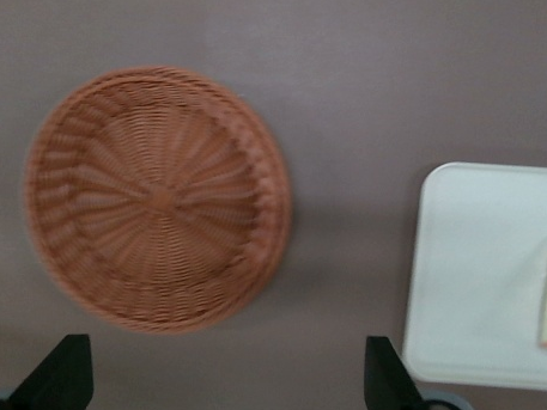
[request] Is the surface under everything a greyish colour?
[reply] Yes, it's greyish.
[request] How far away from the viewer does pixel (59, 303) sit? Roughly is fine.
[reply] 583 millimeters
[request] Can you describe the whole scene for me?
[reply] A round, brown woven basket sits empty on a plain grey surface, seen from above. To the right is a pale, rounded-corner tray or board that runs out of view, with a bit of something light-coloured at the picture's edge. Two dark gripper fingers poke in from the bottom.
[request] Which one is deeper in the image, pixel (29, 383) or pixel (98, 37)?
[reply] pixel (98, 37)
[request] Estimate depth: the tray @ (478, 258). Roughly is fine.
[reply] 545 millimeters
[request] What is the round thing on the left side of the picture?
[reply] A brown woven basket
[request] How far apart are pixel (59, 303) and the tray @ (478, 258) in real space, point to point? Roughly is fine.
[reply] 514 millimeters
